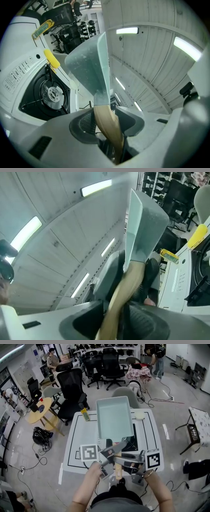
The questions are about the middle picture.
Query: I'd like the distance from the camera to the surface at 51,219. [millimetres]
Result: 1293 millimetres
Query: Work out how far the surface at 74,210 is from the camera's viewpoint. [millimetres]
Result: 1738 millimetres
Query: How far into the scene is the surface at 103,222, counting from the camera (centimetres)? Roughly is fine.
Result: 299 centimetres
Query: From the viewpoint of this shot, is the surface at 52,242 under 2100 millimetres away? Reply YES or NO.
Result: YES
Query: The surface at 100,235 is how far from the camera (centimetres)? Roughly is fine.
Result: 325 centimetres
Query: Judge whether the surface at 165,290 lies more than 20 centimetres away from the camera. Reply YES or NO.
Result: YES
